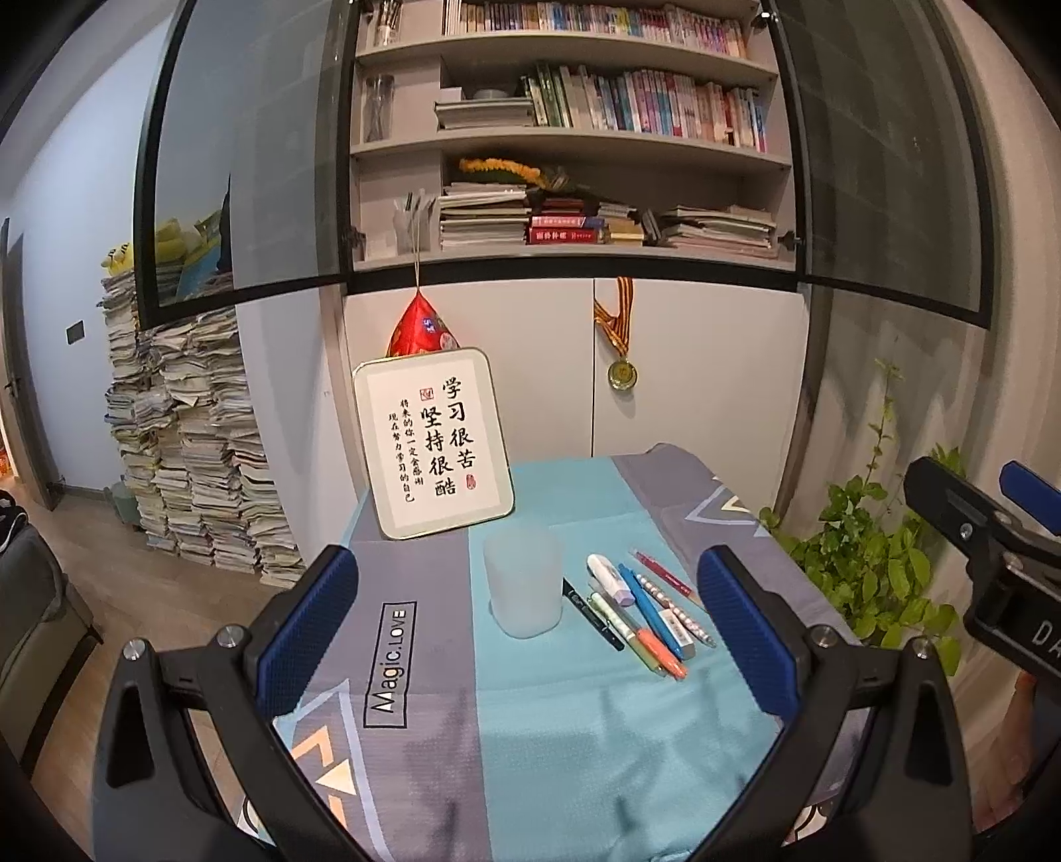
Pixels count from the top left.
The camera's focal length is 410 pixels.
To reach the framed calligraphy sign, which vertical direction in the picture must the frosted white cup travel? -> Up.
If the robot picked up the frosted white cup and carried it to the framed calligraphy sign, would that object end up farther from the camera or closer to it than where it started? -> Farther.
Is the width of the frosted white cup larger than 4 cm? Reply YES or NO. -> YES.
